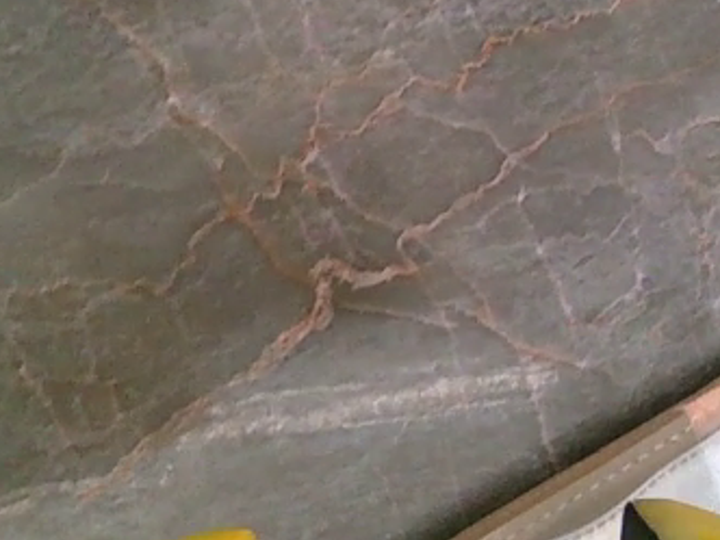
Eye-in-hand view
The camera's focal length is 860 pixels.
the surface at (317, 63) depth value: 104 mm
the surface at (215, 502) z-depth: 119 mm
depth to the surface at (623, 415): 137 mm
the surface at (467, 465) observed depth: 130 mm
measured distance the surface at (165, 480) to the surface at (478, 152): 60 mm
